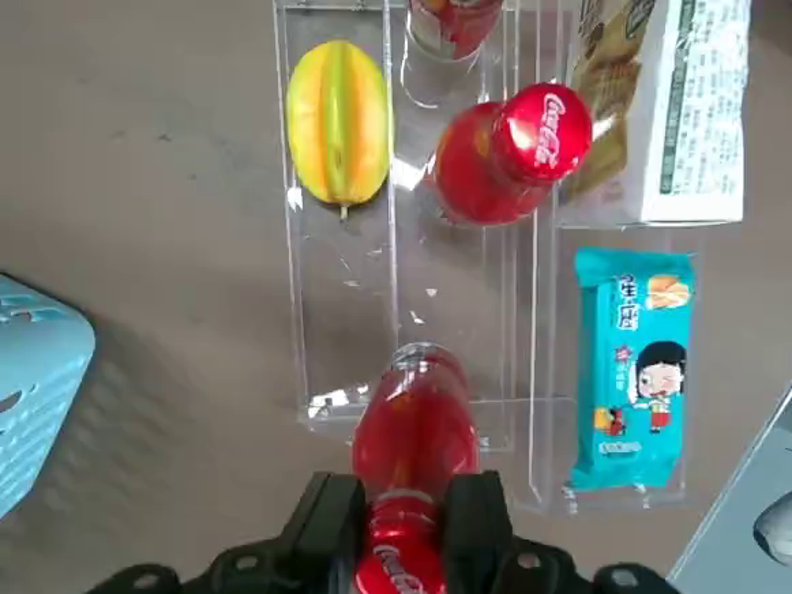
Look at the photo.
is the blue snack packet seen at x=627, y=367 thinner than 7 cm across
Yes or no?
Yes
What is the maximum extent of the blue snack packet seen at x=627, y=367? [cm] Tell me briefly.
Around 11.7 cm, longest side.
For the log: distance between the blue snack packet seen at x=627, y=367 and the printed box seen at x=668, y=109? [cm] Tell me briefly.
Somewhere around 11.9 cm.
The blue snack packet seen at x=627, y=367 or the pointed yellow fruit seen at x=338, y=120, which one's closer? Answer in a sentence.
The nearer one is the blue snack packet.
